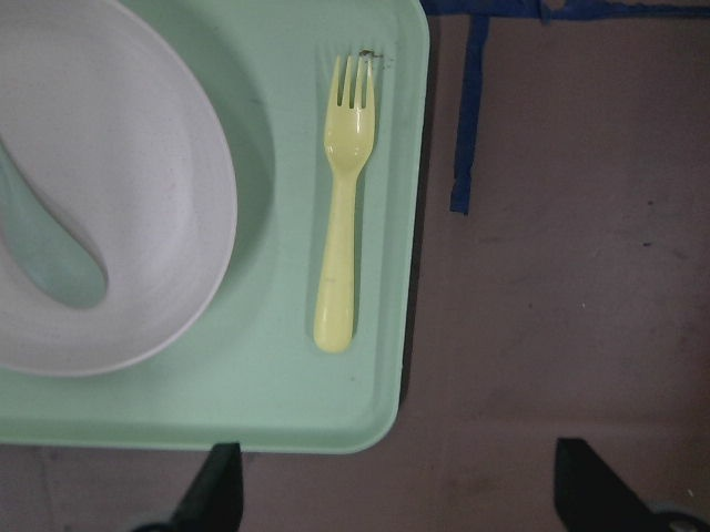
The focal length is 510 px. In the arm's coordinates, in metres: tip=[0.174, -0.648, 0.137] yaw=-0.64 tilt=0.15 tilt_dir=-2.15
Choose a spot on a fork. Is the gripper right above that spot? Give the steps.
Fork: at (348, 139)
Going straight down, the gripper lands at: (376, 309)
Offset right in the picture: about -0.013 m
Offset up in the picture: about 0.096 m
Picture right, in the arm's axes = (cos(yaw), sin(yaw)) = (cos(-0.64), sin(-0.64)) = (0.802, -0.597)
Picture up, in the arm's axes = (-sin(yaw), cos(yaw)) = (0.597, 0.802)
Move = offset right * picture right + offset up * picture up = -0.013 * (0.802, -0.597) + 0.096 * (0.597, 0.802) = (0.047, 0.085) m
Target = tip + move = (0.174, -0.648) + (0.047, 0.085) = (0.221, -0.563) m
Distance to move = sqrt(0.047^2 + 0.085^2) = 0.097 m
Lined up (within 0.02 m)? 0.097 >= 0.02, so no
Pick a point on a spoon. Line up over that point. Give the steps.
Spoon: at (48, 254)
Going straight down, the gripper lands at: (376, 309)
Offset right in the picture: about -0.178 m
Offset up in the picture: about 0.038 m
Picture right, in the arm's axes = (cos(yaw), sin(yaw)) = (cos(-0.64), sin(-0.64)) = (0.802, -0.597)
Picture up, in the arm's axes = (-sin(yaw), cos(yaw)) = (0.597, 0.802)
Move = offset right * picture right + offset up * picture up = -0.178 * (0.802, -0.597) + 0.038 * (0.597, 0.802) = (-0.120, 0.137) m
Target = tip + move = (0.174, -0.648) + (-0.120, 0.137) = (0.054, -0.511) m
Distance to move = sqrt((-0.120)^2 + 0.137^2) = 0.182 m
Lined up already (within 0.02 m)? 0.182 >= 0.02, so no
